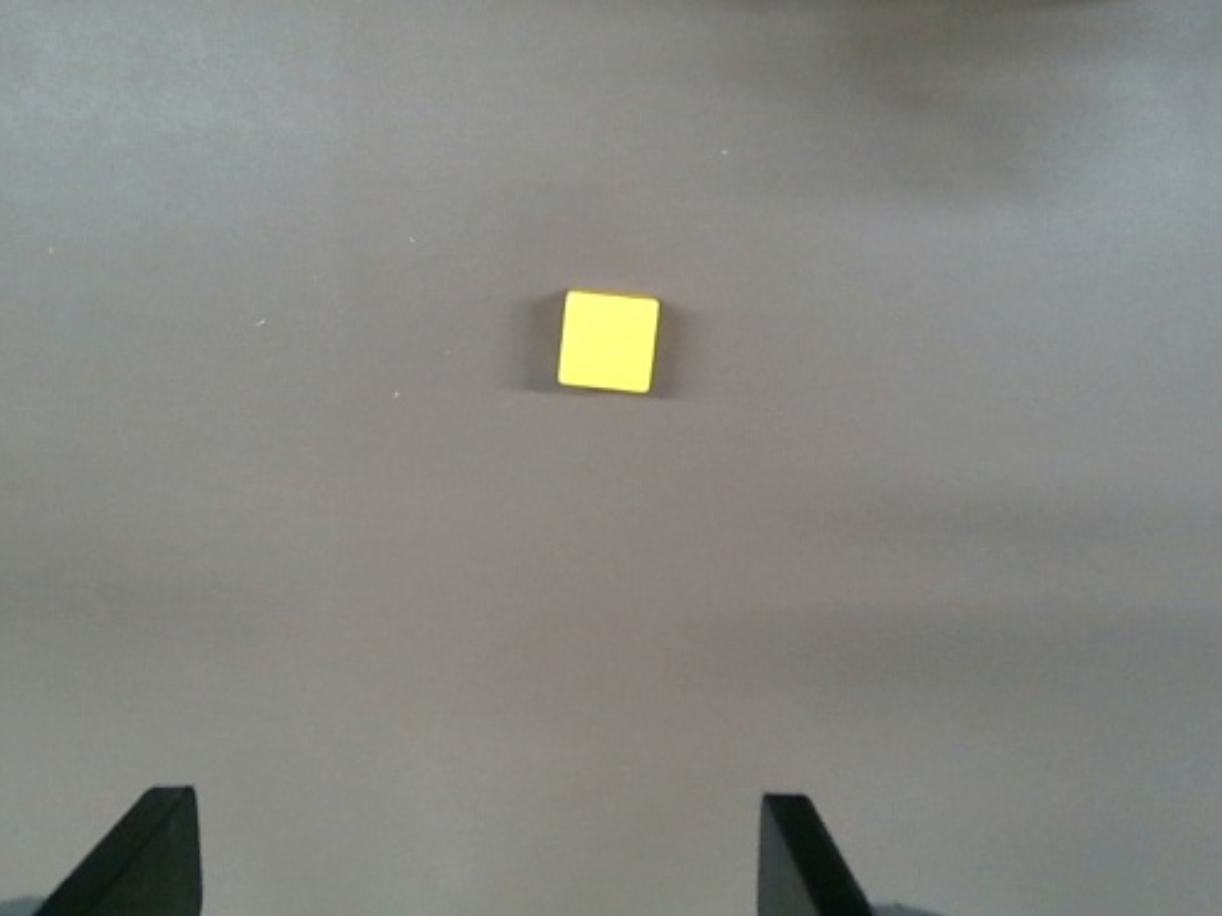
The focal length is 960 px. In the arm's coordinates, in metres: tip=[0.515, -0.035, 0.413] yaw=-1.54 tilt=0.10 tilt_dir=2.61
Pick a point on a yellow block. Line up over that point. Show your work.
Yellow block: pixel (608, 329)
Going straight down, the gripper lands at: (563, 431)
Error right in the picture ≈ 0.026 m
Error up in the picture ≈ 0.062 m
Picture right, in the arm's axes = (cos(yaw), sin(yaw)) = (cos(-1.54), sin(-1.54)) = (0.031, -1.000)
Picture up, in the arm's axes = (-sin(yaw), cos(yaw)) = (1.000, 0.031)
Move = error right × picture right + error up × picture up = 0.026 × (0.031, -1.000) + 0.062 × (1.000, 0.031) = (0.063, -0.024) m
Target = tip + move = (0.515, -0.035) + (0.063, -0.024) = (0.578, -0.059) m
Length of the move = √(0.063² + (-0.024)²) = 0.067 m
Lined up before the move (within 0.02 m)? 0.067 ≥ 0.02, so no
